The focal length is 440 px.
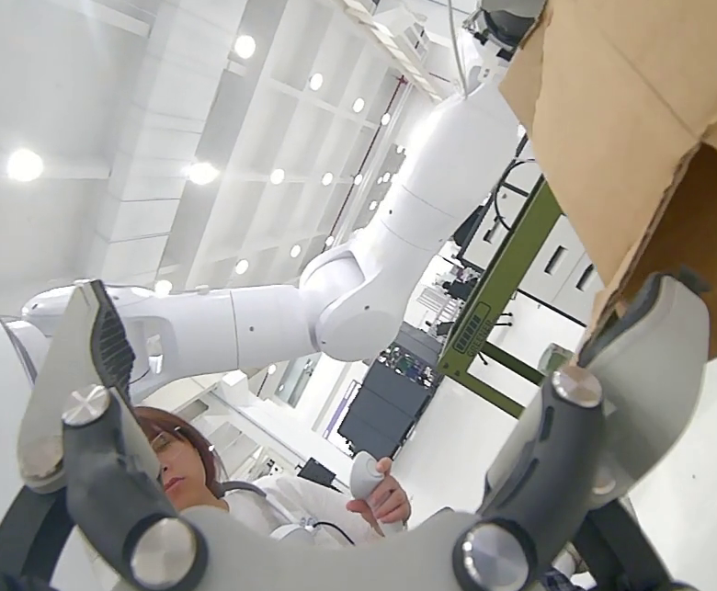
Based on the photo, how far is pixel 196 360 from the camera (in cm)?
44.1

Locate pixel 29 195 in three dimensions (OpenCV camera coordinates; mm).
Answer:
(-3182, -945, 3951)

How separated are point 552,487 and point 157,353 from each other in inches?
17.07

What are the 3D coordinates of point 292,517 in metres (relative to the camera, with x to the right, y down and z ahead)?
(-0.119, 0.382, 0.775)

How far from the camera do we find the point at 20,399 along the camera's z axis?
284mm

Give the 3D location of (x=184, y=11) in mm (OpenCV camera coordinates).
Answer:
(-1702, -2712, 3863)

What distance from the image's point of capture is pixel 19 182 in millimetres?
3849

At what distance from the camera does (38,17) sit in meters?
3.19

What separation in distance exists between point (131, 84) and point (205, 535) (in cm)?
539.8

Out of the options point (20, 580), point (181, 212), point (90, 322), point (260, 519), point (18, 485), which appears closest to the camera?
point (20, 580)

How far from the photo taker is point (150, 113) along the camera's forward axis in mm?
4213

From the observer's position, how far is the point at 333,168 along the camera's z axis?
6.14m

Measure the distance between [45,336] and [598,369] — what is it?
456 millimetres

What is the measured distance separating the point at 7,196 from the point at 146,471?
5.02 metres

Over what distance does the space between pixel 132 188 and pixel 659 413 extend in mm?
5255

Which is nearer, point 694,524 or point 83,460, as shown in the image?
point 83,460

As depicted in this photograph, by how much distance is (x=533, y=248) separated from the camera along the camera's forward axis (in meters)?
0.80

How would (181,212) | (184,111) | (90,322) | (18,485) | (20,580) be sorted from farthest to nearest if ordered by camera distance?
(181,212)
(184,111)
(18,485)
(90,322)
(20,580)

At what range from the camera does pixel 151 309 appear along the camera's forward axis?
0.43 m

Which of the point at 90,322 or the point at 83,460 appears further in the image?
the point at 90,322

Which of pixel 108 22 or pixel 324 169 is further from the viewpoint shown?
pixel 324 169

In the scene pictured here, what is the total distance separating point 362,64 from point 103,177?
3743 mm

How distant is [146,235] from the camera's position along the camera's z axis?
4.94m
